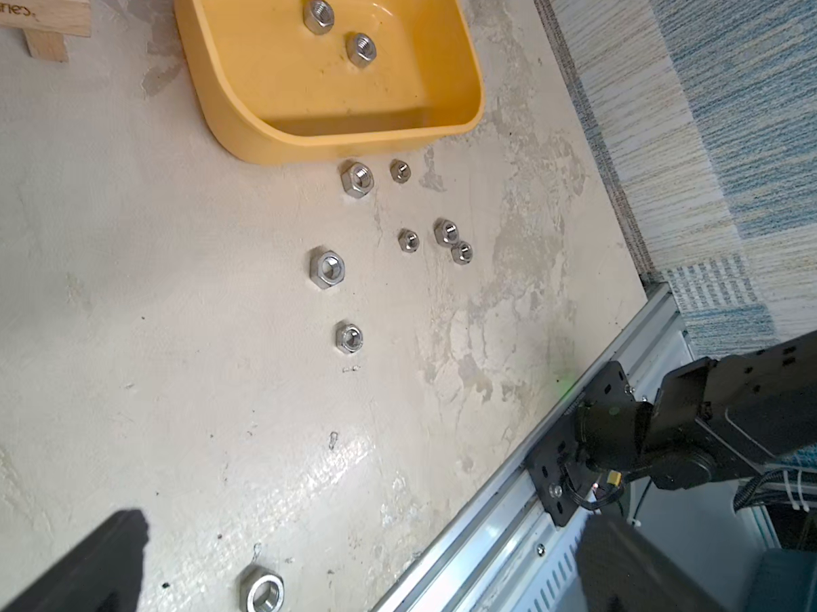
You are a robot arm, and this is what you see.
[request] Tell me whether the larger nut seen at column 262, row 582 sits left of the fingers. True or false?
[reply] True.
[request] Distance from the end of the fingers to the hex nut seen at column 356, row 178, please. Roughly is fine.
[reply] 31 cm.
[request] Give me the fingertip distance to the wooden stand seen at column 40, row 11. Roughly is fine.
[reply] 27 cm.
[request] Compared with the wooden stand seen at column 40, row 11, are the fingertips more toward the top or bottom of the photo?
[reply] Bottom.
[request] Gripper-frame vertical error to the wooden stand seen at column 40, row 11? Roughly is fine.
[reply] 10 cm up.
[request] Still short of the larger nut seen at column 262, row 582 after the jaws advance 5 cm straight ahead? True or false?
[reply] True.
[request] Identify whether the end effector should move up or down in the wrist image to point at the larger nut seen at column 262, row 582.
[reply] Down.
